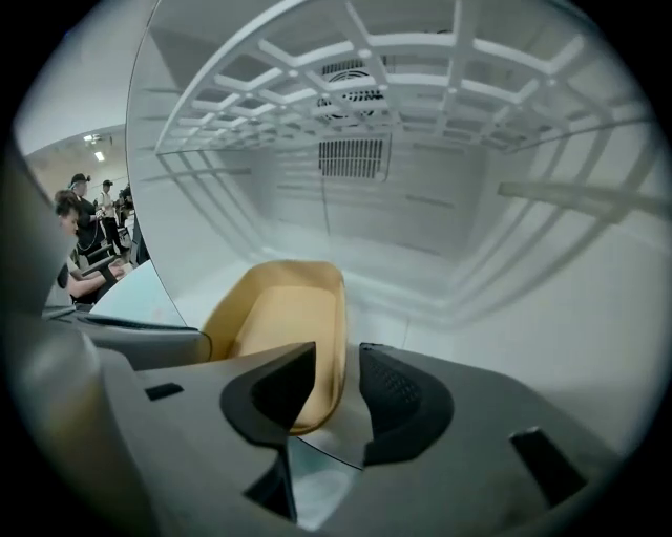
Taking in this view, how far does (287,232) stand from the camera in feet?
0.926

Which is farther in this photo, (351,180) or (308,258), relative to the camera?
(308,258)

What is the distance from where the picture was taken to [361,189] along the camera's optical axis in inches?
7.49

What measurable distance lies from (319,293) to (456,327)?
0.165 meters

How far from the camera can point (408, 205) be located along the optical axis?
0.171m

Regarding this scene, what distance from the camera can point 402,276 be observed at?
0.215 m

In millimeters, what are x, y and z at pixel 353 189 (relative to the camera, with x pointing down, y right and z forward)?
(-103, 22, 195)

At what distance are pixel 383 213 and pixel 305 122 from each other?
154mm

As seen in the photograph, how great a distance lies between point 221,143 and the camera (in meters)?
0.147

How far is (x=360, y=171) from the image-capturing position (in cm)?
18.0

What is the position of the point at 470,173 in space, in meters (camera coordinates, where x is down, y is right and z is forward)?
(-0.097, 0.139, 0.120)

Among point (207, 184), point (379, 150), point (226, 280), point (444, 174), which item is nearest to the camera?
point (444, 174)

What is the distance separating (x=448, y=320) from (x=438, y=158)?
188mm

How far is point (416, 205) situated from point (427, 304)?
0.438 ft

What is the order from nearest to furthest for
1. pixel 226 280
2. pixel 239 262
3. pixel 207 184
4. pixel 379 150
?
pixel 379 150 < pixel 207 184 < pixel 226 280 < pixel 239 262

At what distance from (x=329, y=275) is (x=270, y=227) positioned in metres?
0.192

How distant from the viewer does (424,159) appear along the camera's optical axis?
0.458 ft

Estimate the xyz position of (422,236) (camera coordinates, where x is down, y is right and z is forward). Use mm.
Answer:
(-38, 106, 179)

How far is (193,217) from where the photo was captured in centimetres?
18.1

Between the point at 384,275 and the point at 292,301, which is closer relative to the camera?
the point at 292,301

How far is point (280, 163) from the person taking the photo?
22.2 centimetres

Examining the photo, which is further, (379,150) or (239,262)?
(239,262)
